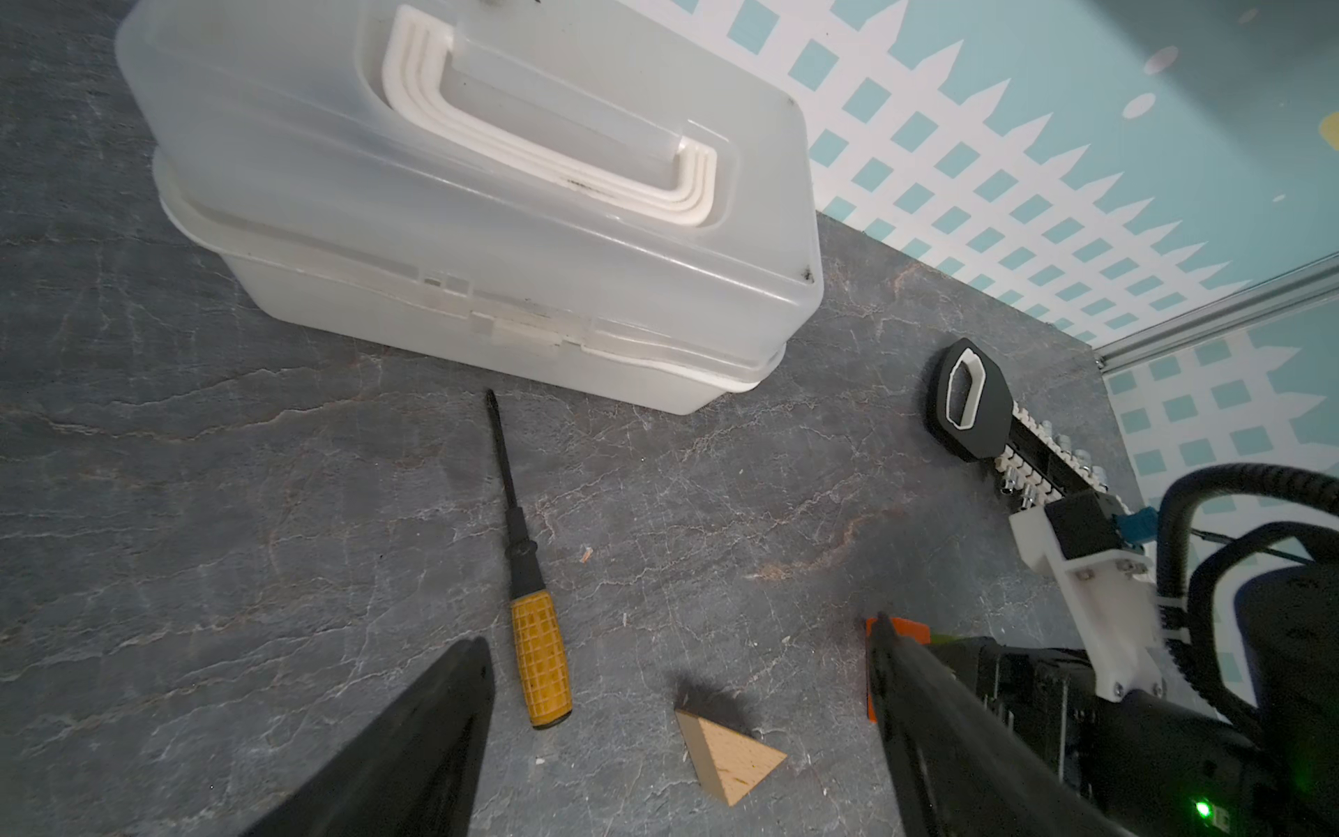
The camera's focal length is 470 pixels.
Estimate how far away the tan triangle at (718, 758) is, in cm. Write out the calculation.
Actual size ≈ 3.2 cm
Endpoints: (705, 790), (732, 730)
Apparent size = √((732 - 705)² + (790 - 730)²) = 66 px
Distance = focal length · actual size / apparent size = 470 · 3.2 / 66 = 22.8 cm
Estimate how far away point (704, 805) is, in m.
0.25
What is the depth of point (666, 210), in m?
0.20
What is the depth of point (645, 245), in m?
0.18
